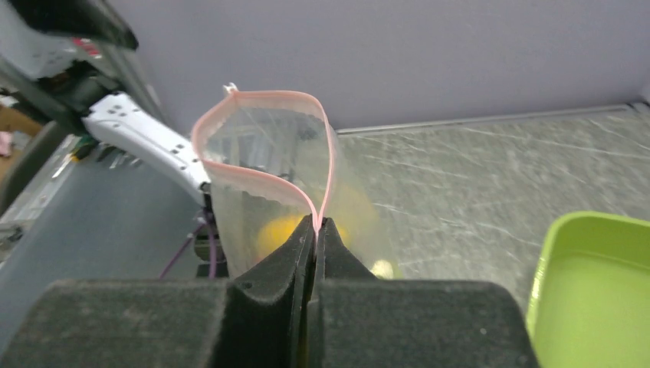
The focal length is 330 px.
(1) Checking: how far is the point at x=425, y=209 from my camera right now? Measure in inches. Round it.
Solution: 22 inches.
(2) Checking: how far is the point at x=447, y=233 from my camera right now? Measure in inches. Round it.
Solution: 20 inches.
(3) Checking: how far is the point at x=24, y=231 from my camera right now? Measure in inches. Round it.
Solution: 25 inches.
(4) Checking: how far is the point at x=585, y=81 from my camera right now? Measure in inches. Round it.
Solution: 26 inches.
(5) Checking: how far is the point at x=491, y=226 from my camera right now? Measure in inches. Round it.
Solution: 20 inches.
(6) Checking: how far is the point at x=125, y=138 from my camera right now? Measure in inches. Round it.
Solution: 17 inches.
